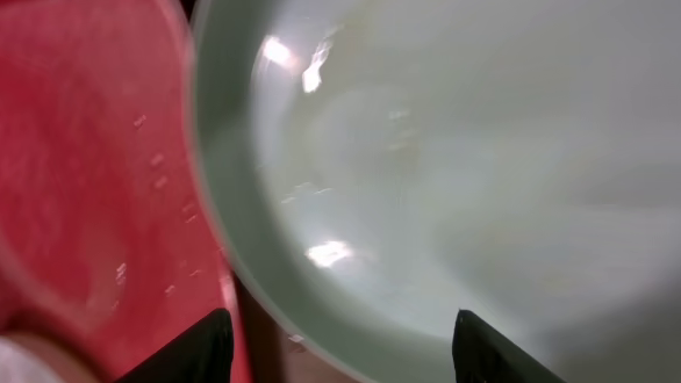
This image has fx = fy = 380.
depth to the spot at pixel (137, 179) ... 0.191 m
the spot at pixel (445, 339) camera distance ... 0.153 m
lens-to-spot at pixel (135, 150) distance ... 0.186 m
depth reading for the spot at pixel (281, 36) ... 0.142 m
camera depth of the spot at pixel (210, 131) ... 0.153 m
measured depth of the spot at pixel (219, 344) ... 0.085 m
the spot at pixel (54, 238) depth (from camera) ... 0.237 m
